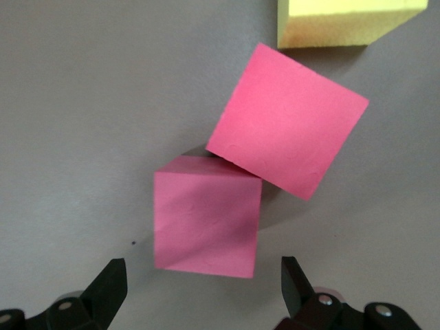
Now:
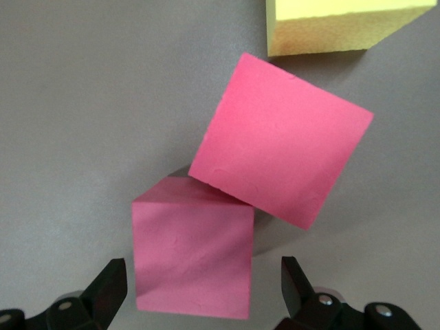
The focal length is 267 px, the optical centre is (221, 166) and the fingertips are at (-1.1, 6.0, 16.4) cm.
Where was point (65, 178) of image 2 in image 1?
[86, 154]
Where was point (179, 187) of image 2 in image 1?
[195, 163]
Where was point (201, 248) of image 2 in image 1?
[214, 214]
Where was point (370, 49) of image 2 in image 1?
[370, 44]
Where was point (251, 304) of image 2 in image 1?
[256, 268]
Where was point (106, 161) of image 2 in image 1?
[124, 140]
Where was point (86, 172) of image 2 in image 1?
[105, 149]
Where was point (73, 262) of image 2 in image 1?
[91, 232]
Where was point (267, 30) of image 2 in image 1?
[277, 24]
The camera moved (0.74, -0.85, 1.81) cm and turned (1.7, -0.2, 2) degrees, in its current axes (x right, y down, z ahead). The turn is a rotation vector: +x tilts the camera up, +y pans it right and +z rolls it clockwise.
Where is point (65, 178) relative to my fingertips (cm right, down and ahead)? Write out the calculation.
Match in image 1: (86, 154)
Lens distortion: small
Corrected for the turn = (86, 154) rotated by (-1.7, 0.2, -2) degrees = (87, 167)
Disparity in x = 87 - 65 = 22 px
Pixels from centre = 87 - 221 = -134 px
Depth = (focal length · move right - pixels from centre · move ahead) / disparity = (267 · 0.74 - (-134) · 1.81) / 22 = (197.58 - (-242.54)) / 22 = 440.12 / 22 = 20.0 cm
Right of the camera = (x - centre x) · depth / focal length = (65 - 221) · 20.0 / 267 = -11.7 cm
Down from the camera = (y - centre y) · depth / focal length = (178 - 166) · 20.0 / 267 = 0.9 cm
Offset = (right, down, depth) - fingertips = (-11.7, 0.9, 20.0) - (-1.1, 6.0, 16.4) = (-10.6, -5.1, 3.6) cm
If I closed now, would that point be between the fingertips? no
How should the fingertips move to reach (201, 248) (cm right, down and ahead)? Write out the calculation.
Match in image 1: (214, 214)
Lens distortion: small
Corrected for the turn = (214, 214) rotated by (-1.7, 0.2, -2) degrees = (217, 222)
Disparity in y = 222 - 248 = -26 px
Pixels from centre = 222 - 166 = 56 px
Depth = (focal length · move down - pixels from centre · move ahead) / disparity = (267 · (-0.85) - 56 · 1.81) / (-26) = (-226.95 - 101.36) / (-26) = -328.31 / (-26) = 12.6 cm
Right of the camera = (x - centre x) · depth / focal length = (201 - 221) · 12.6 / 267 = -0.9 cm
Down from the camera = (y - centre y) · depth / focal length = (248 - 166) · 12.6 / 267 = 3.9 cm
Offset = (right, down, depth) - fingertips = (-0.9, 3.9, 12.6) - (-1.1, 6.0, 16.4) = (0.2, -2.1, -3.8) cm
If I closed now, would that point be between the fingertips? no
